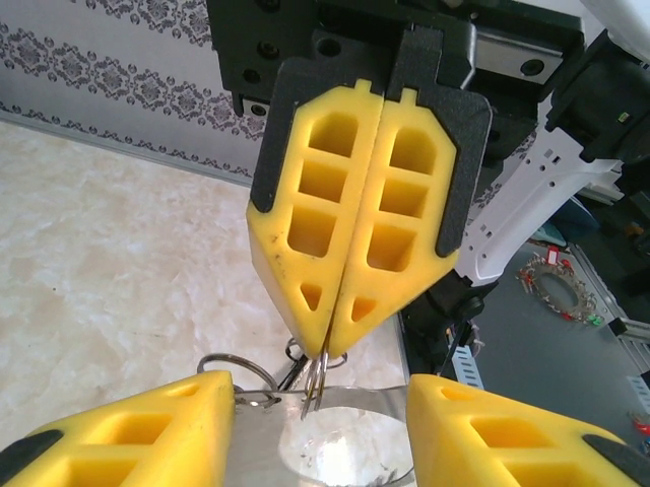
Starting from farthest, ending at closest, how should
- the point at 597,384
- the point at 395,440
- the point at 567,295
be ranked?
1. the point at 567,295
2. the point at 597,384
3. the point at 395,440

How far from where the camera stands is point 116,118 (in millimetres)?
691

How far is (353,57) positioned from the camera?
0.099 meters

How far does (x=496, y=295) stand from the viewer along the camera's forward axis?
28.76 inches

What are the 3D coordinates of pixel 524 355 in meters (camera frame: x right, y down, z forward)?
(0.338, 0.178, 0.649)

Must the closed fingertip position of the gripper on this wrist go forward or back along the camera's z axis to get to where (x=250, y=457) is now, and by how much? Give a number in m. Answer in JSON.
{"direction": "forward", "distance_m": 0.309}

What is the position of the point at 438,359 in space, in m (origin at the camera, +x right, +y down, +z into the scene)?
(0.169, 0.159, 0.562)

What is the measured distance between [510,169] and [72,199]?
0.765 metres

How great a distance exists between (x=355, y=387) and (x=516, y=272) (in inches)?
19.16

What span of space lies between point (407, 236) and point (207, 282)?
1.537ft

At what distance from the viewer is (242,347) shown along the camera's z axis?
48.2 centimetres

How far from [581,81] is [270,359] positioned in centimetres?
42.6

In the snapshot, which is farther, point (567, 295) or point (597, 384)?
point (567, 295)

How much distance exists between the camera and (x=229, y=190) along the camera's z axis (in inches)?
26.40

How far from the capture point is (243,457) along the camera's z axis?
1.309 feet

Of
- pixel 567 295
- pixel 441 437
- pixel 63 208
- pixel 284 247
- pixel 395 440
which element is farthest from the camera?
pixel 567 295

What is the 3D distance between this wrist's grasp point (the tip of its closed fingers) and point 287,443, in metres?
0.376

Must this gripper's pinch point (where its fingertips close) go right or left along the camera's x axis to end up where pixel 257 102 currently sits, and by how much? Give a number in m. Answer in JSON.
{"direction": "left", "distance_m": 0.023}

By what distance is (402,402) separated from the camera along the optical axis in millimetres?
502

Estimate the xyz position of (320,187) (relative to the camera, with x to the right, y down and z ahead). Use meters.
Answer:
(0.001, -0.015, 0.099)

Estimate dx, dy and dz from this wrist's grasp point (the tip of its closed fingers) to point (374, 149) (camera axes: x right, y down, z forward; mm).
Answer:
(12, -57, 0)

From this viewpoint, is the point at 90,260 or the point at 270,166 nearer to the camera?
the point at 270,166

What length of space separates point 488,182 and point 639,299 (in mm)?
3340

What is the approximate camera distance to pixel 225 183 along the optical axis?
0.681 metres

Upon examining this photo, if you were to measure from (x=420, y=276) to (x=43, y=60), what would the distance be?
758 mm

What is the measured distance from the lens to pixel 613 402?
649 mm

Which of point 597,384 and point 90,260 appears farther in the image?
point 597,384
